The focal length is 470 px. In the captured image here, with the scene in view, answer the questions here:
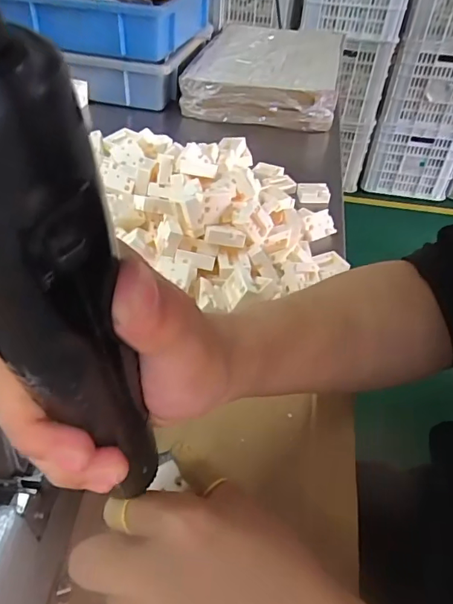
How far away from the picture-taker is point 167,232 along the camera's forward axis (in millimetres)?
399

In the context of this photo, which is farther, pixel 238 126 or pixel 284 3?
pixel 284 3

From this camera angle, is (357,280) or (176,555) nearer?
(176,555)

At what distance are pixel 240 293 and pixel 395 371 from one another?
143 mm

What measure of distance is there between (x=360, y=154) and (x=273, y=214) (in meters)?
1.708

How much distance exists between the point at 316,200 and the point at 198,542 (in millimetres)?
457

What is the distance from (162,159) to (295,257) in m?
0.156

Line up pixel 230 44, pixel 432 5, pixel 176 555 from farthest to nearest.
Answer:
pixel 432 5
pixel 230 44
pixel 176 555

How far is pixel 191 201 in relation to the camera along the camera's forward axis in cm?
40.3

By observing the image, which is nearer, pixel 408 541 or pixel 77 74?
pixel 408 541

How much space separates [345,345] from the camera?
28.0 cm

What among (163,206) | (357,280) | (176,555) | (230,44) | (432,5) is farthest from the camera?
(432,5)

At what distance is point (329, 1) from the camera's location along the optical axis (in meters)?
1.712

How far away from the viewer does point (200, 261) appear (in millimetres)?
408

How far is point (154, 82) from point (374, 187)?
158.1cm

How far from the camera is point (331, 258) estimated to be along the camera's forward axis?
1.573 feet

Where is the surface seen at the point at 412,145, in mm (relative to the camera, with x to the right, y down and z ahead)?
(773, -653, 1996)

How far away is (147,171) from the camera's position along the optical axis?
44.3cm

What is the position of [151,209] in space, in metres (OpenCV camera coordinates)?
(-0.069, -0.084, 0.421)

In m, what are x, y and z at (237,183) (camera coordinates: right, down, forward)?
(0.009, -0.114, 0.448)

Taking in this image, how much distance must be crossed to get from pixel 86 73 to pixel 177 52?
6.06 inches

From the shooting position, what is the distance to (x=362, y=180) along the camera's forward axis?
2.096m

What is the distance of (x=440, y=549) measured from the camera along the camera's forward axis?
1.117 feet
